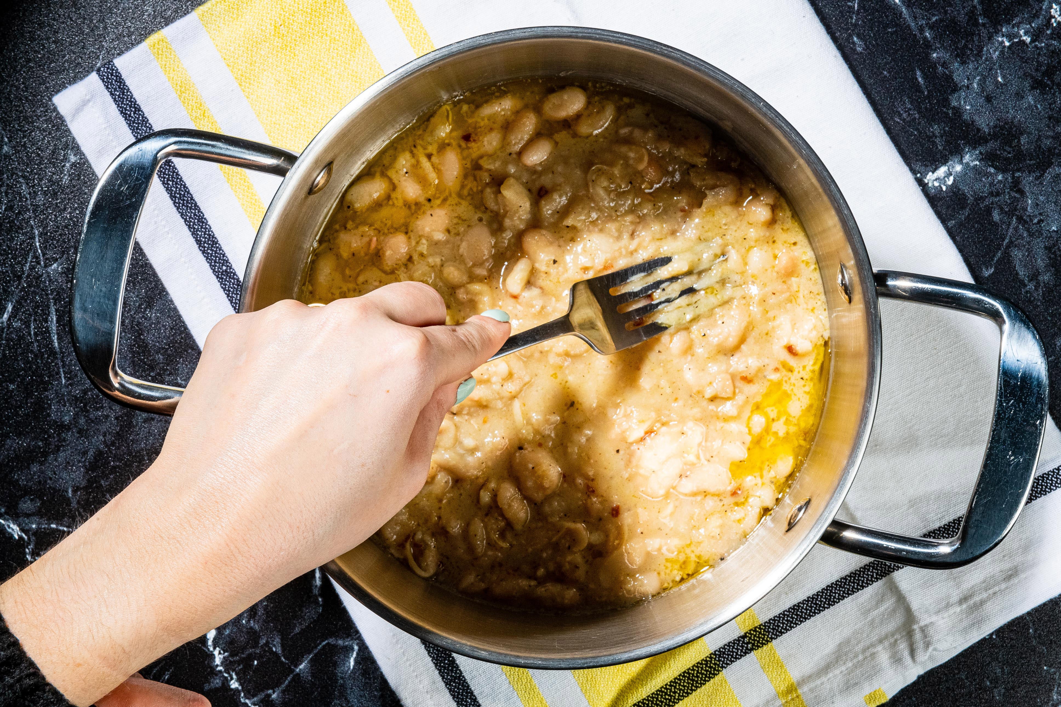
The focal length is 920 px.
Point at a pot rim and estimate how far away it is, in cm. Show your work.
Location: (834, 206)
Opposite edges: (500, 31), (728, 619)
Apparent size = sqrt((728 - 500)^2 + (619 - 31)^2) = 631 px
Real size: about 22.8 cm
Distance = focal length * real size / apparent size = 920 * 22.8 / 631 = 33.2 cm
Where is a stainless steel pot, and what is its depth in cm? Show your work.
Location: (845, 347)
Opposite edges: (102, 183), (1030, 480)
Apparent size = sqrt((1030 - 102)^2 + (480 - 183)^2) = 974 px
Real size: about 36.3 cm
Distance = focal length * real size / apparent size = 920 * 36.3 / 974 = 34.3 cm
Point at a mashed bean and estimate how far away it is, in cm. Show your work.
Location: (568, 407)
Opposite edges: (521, 85), (657, 589)
Apparent size = sqrt((657 - 521)^2 + (589 - 85)^2) = 522 px
Real size: about 21.2 cm
Distance = focal length * real size / apparent size = 920 * 21.2 / 522 = 37.4 cm
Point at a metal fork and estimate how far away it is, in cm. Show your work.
Location: (605, 313)
Opposite edges: (490, 357), (687, 272)
Apparent size = sqrt((687 - 490)^2 + (357 - 272)^2) = 215 px
Real size: about 8.4 cm
Distance = focal length * real size / apparent size = 920 * 8.4 / 215 = 35.9 cm
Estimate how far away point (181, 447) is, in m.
0.285
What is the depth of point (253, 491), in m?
0.279
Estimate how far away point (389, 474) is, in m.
0.290
